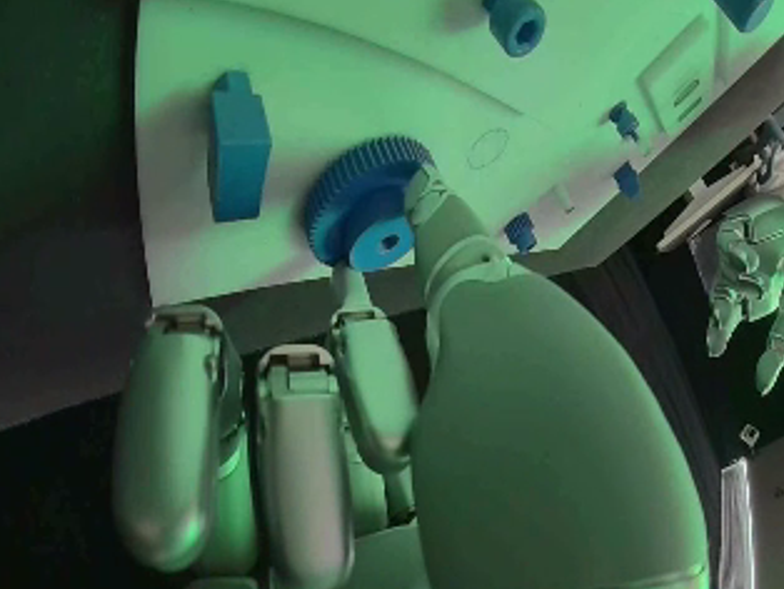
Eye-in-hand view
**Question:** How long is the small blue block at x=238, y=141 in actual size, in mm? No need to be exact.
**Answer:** My estimate is 30 millimeters.

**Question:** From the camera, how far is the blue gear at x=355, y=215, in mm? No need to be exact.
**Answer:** Estimated at 120 millimeters.

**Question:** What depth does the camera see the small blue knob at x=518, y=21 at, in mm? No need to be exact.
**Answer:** Roughly 65 millimeters.

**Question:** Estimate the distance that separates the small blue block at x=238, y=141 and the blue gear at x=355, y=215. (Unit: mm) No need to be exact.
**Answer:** Around 63 millimeters.

